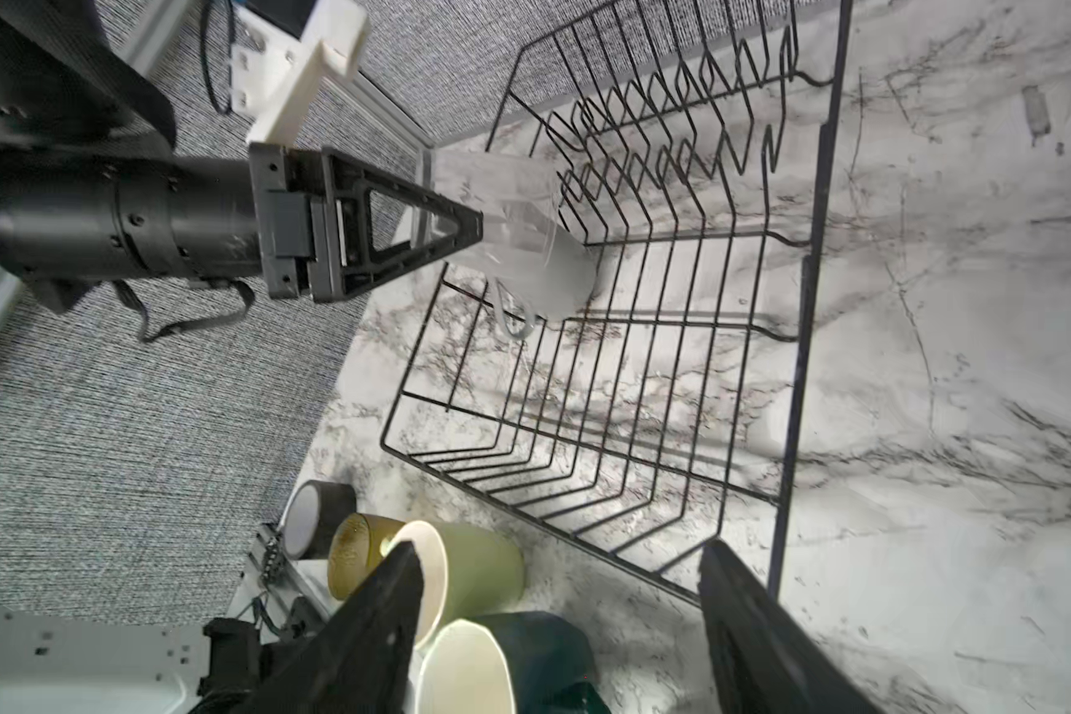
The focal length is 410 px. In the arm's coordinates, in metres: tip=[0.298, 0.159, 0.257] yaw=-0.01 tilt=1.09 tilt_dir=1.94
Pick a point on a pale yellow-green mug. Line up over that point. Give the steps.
Pale yellow-green mug: pixel (472, 564)
Spot straight below the gripper: (776, 580)
Gap right in the picture: about -0.210 m
Gap up in the picture: about 0.009 m
Picture right, in the arm's axes = (cos(yaw), sin(yaw)) = (cos(-0.01), sin(-0.01)) = (1.000, -0.010)
Picture up, in the arm's axes = (-sin(yaw), cos(yaw)) = (0.010, 1.000)
Move = gap right * picture right + gap up * picture up = -0.210 * (1.000, -0.010) + 0.009 * (0.010, 1.000) = (-0.210, 0.011) m
Target = tip + move = (0.298, 0.159) + (-0.210, 0.011) = (0.088, 0.170) m
Length of the move = sqrt((-0.210)^2 + 0.011^2) = 0.210 m
Already lined up (within 0.02 m)? 0.210 >= 0.02, so no
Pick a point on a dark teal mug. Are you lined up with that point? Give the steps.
Dark teal mug: pixel (506, 663)
Spot straight below the gripper: (776, 580)
Gap right in the picture: about -0.138 m
Gap up in the picture: about -0.042 m
Picture right, in the arm's axes = (cos(yaw), sin(yaw)) = (cos(-0.01), sin(-0.01)) = (1.000, -0.010)
Picture up, in the arm's axes = (-sin(yaw), cos(yaw)) = (0.010, 1.000)
Move = gap right * picture right + gap up * picture up = -0.138 * (1.000, -0.010) + (-0.042) * (0.010, 1.000) = (-0.138, -0.041) m
Target = tip + move = (0.298, 0.159) + (-0.138, -0.041) = (0.160, 0.118) m
Length of the move = sqrt((-0.138)^2 + (-0.041)^2) = 0.144 m
Lined up (within 0.02 m)? 0.144 >= 0.02, so no
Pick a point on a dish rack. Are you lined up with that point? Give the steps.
Dish rack: pixel (603, 428)
Spot straight below the gripper: (776, 580)
Gap right in the picture: about -0.123 m
Gap up in the picture: about 0.116 m
Picture right, in the arm's axes = (cos(yaw), sin(yaw)) = (cos(-0.01), sin(-0.01)) = (1.000, -0.010)
Picture up, in the arm's axes = (-sin(yaw), cos(yaw)) = (0.010, 1.000)
Move = gap right * picture right + gap up * picture up = -0.123 * (1.000, -0.010) + 0.116 * (0.010, 1.000) = (-0.122, 0.117) m
Target = tip + move = (0.298, 0.159) + (-0.122, 0.117) = (0.176, 0.276) m
Length of the move = sqrt((-0.122)^2 + 0.117^2) = 0.169 m
Lined up (within 0.02 m)? 0.169 >= 0.02, so no
